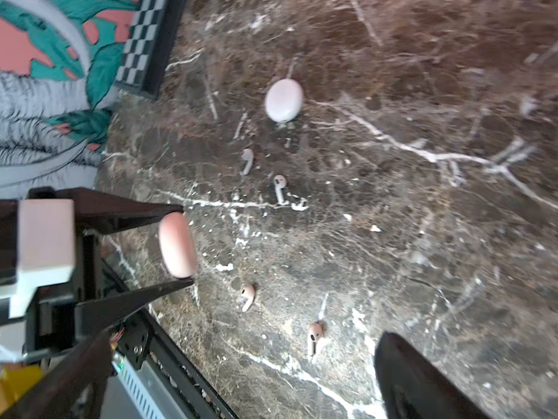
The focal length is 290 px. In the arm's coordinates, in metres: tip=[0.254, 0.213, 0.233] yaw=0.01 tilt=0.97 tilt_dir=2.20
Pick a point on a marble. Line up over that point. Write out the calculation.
Marble: pixel (463, 229)
Going straight down, the gripper lands at: (397, 297)
Error right in the picture ≈ 0.057 m
Error up in the picture ≈ 0.052 m
Picture right, in the arm's axes = (cos(yaw), sin(yaw)) = (cos(0.01), sin(0.01)) = (1.000, 0.010)
Picture up, in the arm's axes = (-sin(yaw), cos(yaw)) = (-0.010, 1.000)
Move = error right × picture right + error up × picture up = 0.057 × (1.000, 0.010) + 0.052 × (-0.010, 1.000) = (0.056, 0.053) m
Target = tip + move = (0.254, 0.213) + (0.056, 0.053) = (0.310, 0.266) m
Length of the move = √(0.056² + 0.053²) = 0.077 m
Lined up already (within 0.02 m)? 0.077 ≥ 0.02, so no
